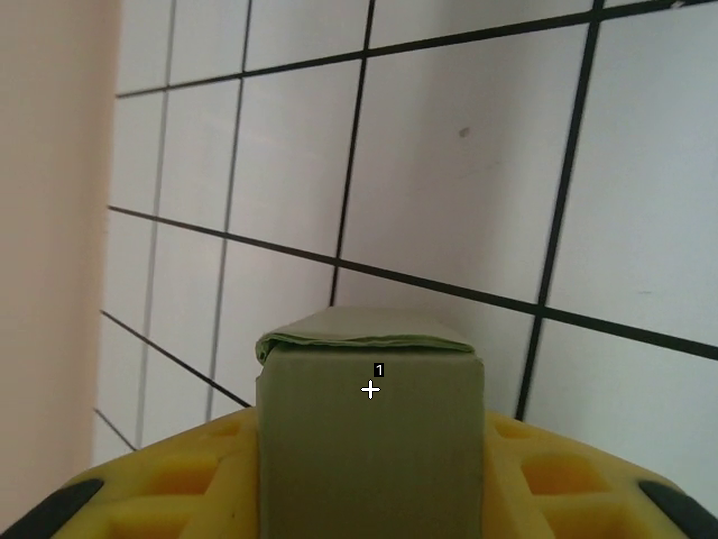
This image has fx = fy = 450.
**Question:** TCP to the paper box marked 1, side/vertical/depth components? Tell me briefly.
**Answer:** Shift 1 mm right, 24 mm up and 13 mm back.

